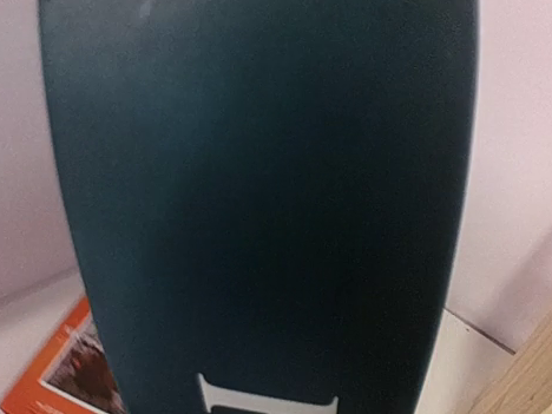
> Taking depth into account, what's the distance between the point at <10, 297> and the point at <188, 317>, in mm? Number only.
587
> From this vantage point, how far off is the point at <17, 300>, in mm? Number only.
494
> In the actual world, the point at <17, 300> is how far from the point at <7, 322>, in mm? Number only.
42
> Estimate the distance from the camera to the point at <10, 297>. Measure in mm. Number only.
494
